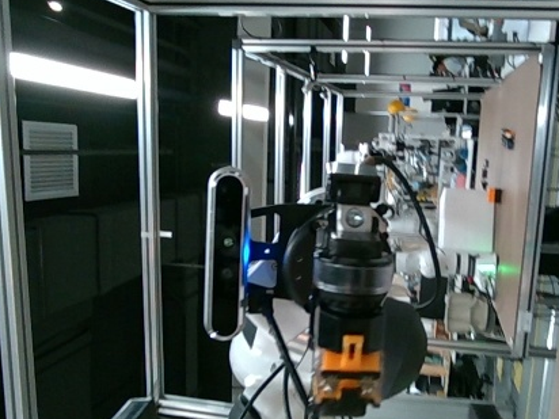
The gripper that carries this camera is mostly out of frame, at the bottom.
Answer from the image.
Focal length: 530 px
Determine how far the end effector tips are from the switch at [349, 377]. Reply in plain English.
Straight-line range from the fingertips to the switch at [349, 377]: 7.5 cm.
